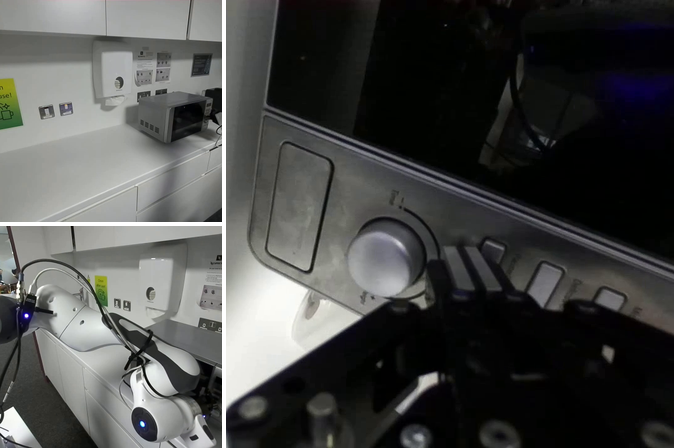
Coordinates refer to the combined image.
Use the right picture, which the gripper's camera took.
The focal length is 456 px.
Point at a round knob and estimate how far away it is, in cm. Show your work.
Position in the image: (386, 258)
Edge pixels: (365, 290), (407, 227)
Size in pixels = sqrt((407 - 365)^2 + (290 - 227)^2) = 76 px
Actual size ≈ 3.3 cm
Depth = focal length * actual size / size in pixels = 456 * 3.3 / 76 = 19.8 cm
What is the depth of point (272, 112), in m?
0.20
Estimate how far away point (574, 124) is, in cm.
14.7
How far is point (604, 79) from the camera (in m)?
0.14
